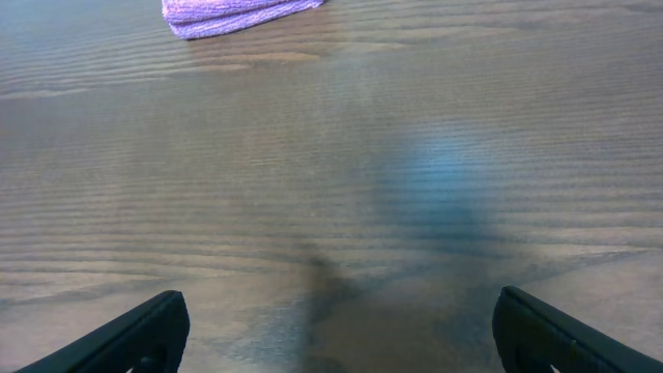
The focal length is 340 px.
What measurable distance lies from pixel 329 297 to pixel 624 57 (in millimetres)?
257

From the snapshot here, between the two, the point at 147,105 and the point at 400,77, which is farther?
the point at 147,105

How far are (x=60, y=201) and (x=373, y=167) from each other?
22.9 cm

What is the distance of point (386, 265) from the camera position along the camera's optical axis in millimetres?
185

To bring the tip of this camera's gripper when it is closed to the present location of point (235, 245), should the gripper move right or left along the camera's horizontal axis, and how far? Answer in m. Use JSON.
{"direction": "left", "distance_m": 0.059}

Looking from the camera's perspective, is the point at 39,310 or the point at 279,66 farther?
the point at 279,66

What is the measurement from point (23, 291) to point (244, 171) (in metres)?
0.158

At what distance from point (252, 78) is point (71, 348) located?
248 millimetres

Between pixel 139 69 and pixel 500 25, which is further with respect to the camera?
pixel 139 69

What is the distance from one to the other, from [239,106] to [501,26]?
217mm

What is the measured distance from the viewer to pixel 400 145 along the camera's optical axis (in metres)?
0.223

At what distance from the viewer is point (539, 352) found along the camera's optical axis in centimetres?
6.6

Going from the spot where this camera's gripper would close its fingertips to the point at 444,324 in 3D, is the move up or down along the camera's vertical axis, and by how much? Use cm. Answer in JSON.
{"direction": "down", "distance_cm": 3.4}

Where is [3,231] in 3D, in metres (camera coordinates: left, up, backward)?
(0.237, -0.031, -0.239)

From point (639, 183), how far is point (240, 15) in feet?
1.063

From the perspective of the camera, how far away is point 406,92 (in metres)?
0.245

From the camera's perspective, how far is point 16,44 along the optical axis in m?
0.372

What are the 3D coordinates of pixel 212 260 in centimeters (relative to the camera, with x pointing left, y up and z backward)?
(7.3, -4.4, -20.2)

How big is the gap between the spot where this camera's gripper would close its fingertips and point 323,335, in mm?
88

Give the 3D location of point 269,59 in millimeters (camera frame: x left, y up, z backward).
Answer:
(55, 110, -288)

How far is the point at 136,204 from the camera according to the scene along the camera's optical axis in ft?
0.760

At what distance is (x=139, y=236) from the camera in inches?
8.59

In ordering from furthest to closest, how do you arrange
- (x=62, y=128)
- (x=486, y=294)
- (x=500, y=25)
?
(x=62, y=128) → (x=500, y=25) → (x=486, y=294)

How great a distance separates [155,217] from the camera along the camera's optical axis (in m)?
0.224

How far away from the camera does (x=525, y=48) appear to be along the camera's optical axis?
24.9 centimetres

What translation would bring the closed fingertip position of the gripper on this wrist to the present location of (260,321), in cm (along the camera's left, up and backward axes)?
(3.8, -3.8, -8.6)

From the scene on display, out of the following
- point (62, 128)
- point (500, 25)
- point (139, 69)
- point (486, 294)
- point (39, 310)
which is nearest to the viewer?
point (486, 294)
